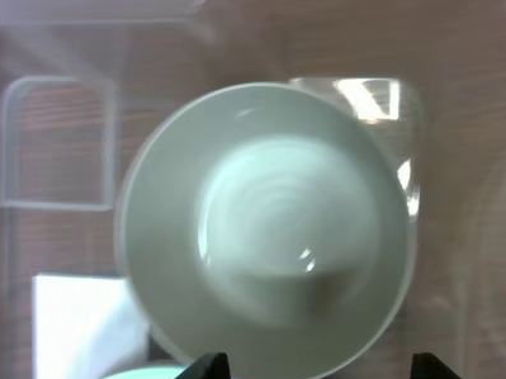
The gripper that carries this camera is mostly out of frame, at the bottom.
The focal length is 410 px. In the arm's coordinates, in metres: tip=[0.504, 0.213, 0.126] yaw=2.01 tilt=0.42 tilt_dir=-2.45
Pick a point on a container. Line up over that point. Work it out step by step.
Container: at (50, 80)
Spot straight below the gripper: (338, 287)
Gap right in the picture: about -0.174 m
Gap up in the picture: about 0.117 m
Picture right, in the arm's axes = (cos(yaw), sin(yaw)) = (cos(2.01), sin(2.01)) = (-0.425, 0.905)
Picture up, in the arm's axes = (-sin(yaw), cos(yaw)) = (-0.905, -0.425)
Move = gap right * picture right + gap up * picture up = -0.174 * (-0.425, 0.905) + 0.117 * (-0.905, -0.425) = (-0.032, -0.207) m
New position = tip + move = (0.504, 0.213) + (-0.032, -0.207) = (0.472, 0.006) m
Distance to move = sqrt((-0.032)^2 + (-0.207)^2) = 0.209 m
Lined up before moving (within 0.02 m)? 0.209 >= 0.02, so no
